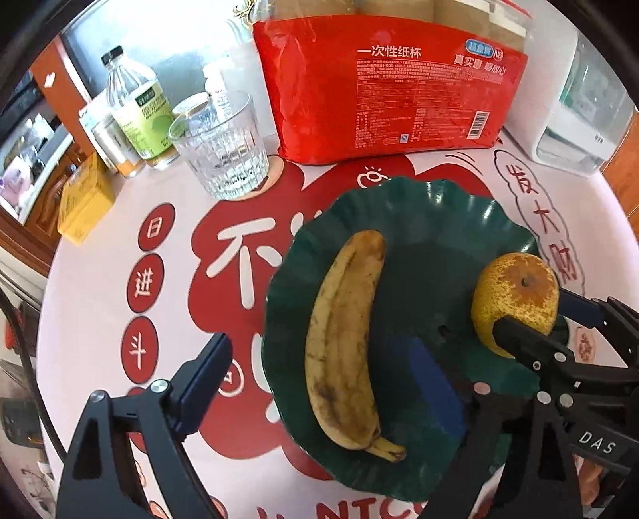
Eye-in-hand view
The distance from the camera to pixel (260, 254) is 193mm.
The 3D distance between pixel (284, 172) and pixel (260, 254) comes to 93mm.
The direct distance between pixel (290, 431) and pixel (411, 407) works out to 76mm.
